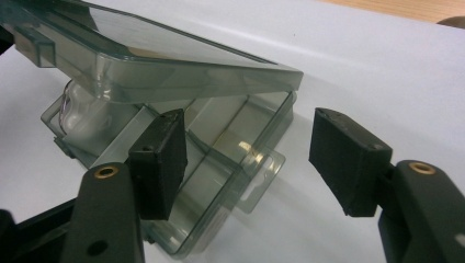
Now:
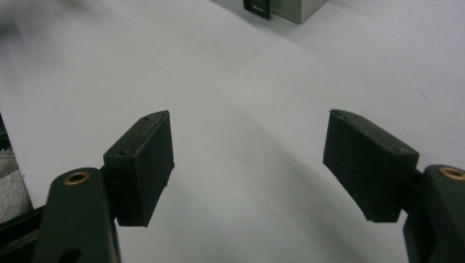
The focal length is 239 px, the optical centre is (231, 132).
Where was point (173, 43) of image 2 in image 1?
out of view
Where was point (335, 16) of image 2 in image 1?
[236, 244]
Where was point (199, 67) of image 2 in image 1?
out of view
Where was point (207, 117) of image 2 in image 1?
out of view
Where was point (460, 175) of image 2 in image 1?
on the gripper
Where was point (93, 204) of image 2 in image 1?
on the gripper
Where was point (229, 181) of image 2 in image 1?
out of view
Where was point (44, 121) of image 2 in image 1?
out of view
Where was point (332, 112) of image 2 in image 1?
on the gripper
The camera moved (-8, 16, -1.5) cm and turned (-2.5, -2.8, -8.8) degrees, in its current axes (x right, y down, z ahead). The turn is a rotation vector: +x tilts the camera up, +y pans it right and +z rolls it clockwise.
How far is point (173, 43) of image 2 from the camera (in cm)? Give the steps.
Match in image 1: out of view, so can't triangulate
Estimated depth ~ 21.5 cm
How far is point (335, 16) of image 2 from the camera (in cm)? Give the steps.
Match in image 1: (236, 244)
Lens distortion: small
With the camera's turn undone = (236, 244) rotated by (2.5, 2.8, 8.8) degrees = (231, 232)
Disparity in y = 232 - 16 = 216 px
Pixels from centre = 232 - 132 = 100 px
Depth = (focal length * move down - pixels from centre * move ahead) / disparity = (239 * 16 - 100 * (-1.5)) / 216 = (3824 - (-150)) / 216 = 3974 / 216 = 18.4 cm
